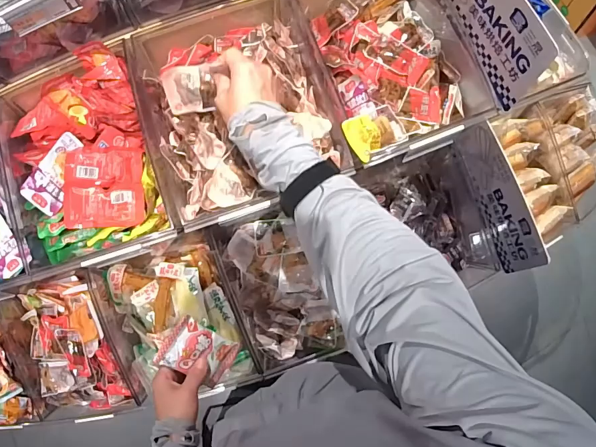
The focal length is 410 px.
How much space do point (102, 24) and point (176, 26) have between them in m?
0.118

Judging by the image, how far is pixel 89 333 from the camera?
0.706 metres

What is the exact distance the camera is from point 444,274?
319 millimetres

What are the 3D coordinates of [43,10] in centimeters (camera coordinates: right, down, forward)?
(-30.1, -23.7, 36.6)

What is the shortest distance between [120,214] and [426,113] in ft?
1.628

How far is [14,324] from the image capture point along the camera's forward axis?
716mm

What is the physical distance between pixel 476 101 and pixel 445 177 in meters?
0.218

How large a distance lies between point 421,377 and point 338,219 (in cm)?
15.7

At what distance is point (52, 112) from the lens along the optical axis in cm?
53.0

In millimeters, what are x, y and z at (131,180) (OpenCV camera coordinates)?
(-247, -58, 577)

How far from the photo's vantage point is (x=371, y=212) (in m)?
0.370

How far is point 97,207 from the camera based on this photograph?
54.0 centimetres

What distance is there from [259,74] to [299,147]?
97mm

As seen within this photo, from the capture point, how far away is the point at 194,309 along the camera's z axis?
2.558ft

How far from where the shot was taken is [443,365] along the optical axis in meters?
0.255

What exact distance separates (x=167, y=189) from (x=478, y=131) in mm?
507

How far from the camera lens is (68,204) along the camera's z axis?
52.6cm

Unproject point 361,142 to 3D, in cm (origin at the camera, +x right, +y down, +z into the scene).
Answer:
(8.4, -10.5, 53.1)
